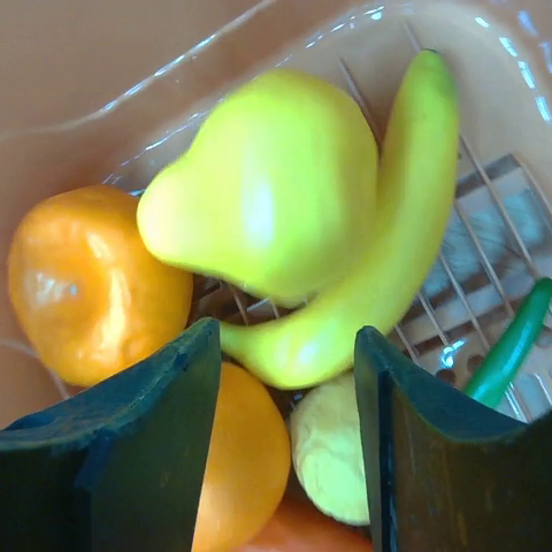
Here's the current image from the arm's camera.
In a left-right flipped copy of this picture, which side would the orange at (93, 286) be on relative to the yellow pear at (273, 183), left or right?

Right.

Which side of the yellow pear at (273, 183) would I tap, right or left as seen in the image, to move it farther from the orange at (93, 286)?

Left.

